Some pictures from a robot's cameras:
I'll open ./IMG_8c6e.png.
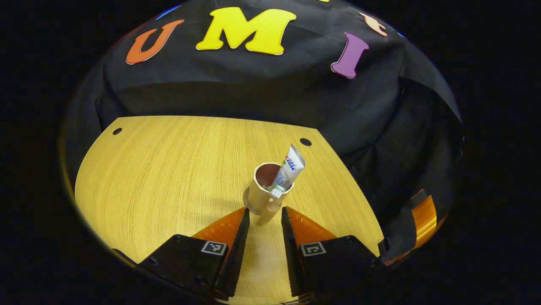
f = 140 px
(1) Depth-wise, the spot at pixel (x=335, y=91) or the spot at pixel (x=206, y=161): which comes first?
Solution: spot at pixel (x=206, y=161)
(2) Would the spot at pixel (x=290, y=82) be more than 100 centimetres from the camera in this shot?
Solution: no
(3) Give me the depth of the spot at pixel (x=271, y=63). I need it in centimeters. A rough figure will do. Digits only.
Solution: 37
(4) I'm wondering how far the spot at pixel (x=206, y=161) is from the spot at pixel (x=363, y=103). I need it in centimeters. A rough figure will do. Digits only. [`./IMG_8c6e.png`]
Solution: 69
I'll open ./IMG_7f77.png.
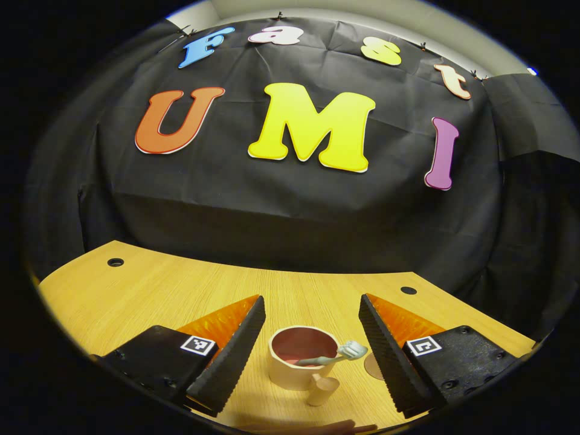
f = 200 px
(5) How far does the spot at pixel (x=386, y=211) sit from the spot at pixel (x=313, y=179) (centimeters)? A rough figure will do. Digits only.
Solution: 25
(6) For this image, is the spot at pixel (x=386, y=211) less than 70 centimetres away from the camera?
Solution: yes
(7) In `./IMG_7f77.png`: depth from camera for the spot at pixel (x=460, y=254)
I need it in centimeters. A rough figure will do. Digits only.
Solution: 50
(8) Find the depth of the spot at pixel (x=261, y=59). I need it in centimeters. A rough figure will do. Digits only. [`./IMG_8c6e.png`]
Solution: 35
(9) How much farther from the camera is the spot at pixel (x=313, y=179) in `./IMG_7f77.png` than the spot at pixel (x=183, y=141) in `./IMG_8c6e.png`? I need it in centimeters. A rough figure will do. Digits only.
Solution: 16
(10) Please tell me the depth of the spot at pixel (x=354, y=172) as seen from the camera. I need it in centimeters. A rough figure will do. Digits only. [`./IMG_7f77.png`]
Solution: 51
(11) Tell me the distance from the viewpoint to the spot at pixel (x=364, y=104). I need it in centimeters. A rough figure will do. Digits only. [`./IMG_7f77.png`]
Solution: 49
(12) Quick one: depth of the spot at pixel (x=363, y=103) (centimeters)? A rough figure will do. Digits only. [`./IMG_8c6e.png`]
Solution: 47
